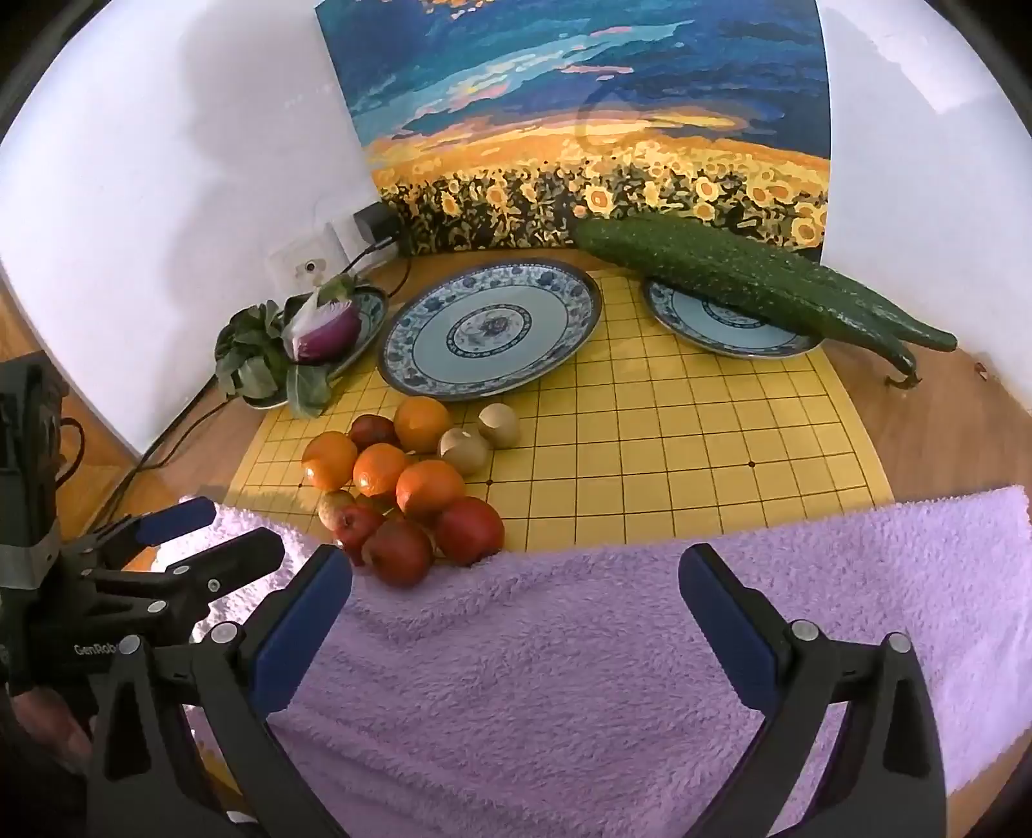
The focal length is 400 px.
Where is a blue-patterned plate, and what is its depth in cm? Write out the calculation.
Position in the image: (485, 332)
Edge pixels: (379, 367), (599, 293)
Span in the image = √((599 - 379)² + (367 - 293)²) = 232 px
Physical span ≈ 17.5 cm
Distance from the camera = focal length · physical span / span in the image = 400 · 17.5 / 232 = 30.2 cm
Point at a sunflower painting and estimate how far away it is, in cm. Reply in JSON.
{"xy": [503, 120], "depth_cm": 29.8}
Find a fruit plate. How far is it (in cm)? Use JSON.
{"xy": [722, 330], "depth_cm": 24.6}
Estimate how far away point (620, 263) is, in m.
0.286
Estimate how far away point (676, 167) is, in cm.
27.2
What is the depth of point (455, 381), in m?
0.270
